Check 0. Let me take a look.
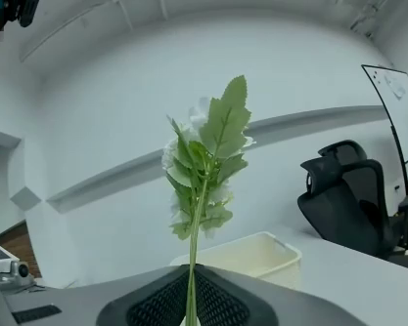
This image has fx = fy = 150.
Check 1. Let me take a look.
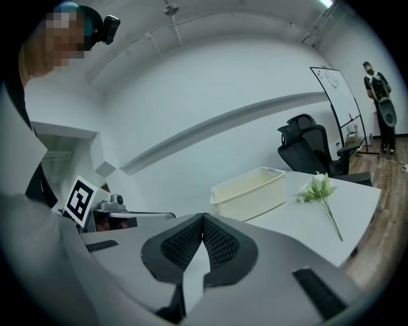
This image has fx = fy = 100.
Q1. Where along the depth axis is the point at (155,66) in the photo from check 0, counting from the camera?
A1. about 1.157 m

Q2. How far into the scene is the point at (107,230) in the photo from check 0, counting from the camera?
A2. about 0.986 m

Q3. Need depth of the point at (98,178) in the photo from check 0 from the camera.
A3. about 1.018 m

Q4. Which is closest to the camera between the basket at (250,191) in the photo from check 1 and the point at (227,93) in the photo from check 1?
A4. the basket at (250,191) in the photo from check 1

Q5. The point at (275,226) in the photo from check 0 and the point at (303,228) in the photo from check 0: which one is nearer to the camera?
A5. the point at (275,226) in the photo from check 0

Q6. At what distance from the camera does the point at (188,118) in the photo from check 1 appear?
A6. about 1.015 m

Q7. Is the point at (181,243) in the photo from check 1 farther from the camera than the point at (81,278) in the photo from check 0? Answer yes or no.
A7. no

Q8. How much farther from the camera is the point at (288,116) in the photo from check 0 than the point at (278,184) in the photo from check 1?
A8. 0.780 m

